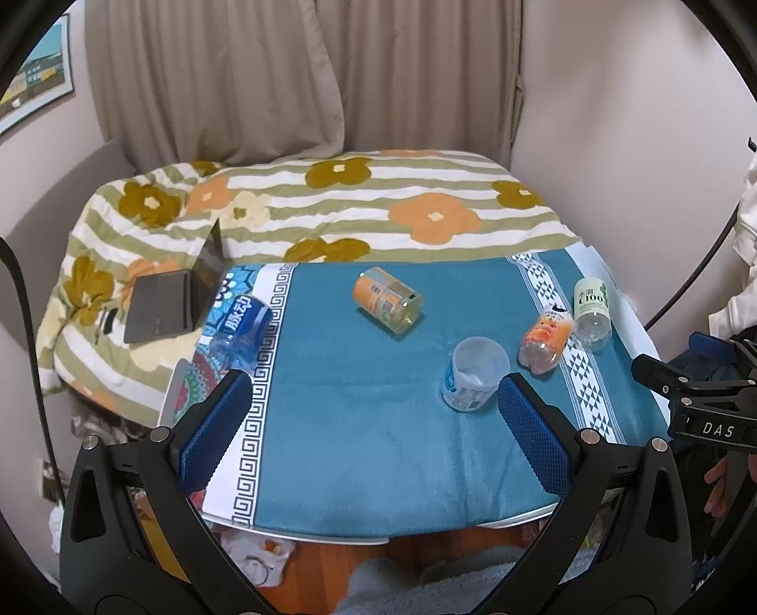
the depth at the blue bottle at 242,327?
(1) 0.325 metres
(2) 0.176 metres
1
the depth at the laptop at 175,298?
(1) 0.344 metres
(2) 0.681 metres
2
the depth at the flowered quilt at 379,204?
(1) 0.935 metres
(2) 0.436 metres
1
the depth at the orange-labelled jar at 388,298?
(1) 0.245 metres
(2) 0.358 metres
2
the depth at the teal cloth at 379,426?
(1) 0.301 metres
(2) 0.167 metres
1
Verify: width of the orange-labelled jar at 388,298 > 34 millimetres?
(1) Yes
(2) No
1
